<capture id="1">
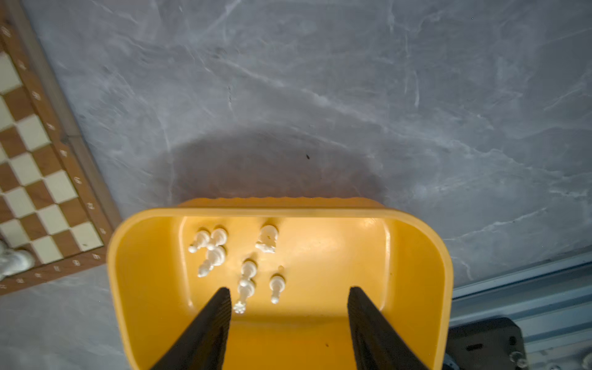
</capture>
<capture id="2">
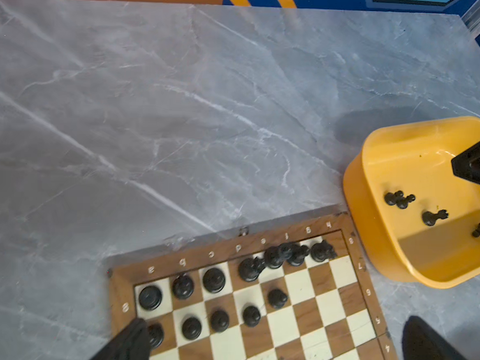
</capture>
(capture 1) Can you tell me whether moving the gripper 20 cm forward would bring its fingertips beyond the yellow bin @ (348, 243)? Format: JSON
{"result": true}
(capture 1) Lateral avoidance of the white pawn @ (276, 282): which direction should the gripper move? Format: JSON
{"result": "right"}
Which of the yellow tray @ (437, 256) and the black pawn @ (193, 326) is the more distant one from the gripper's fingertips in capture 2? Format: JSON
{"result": "yellow tray"}
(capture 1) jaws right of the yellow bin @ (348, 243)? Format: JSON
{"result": false}
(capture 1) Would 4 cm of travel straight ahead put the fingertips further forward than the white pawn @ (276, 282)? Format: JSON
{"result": false}
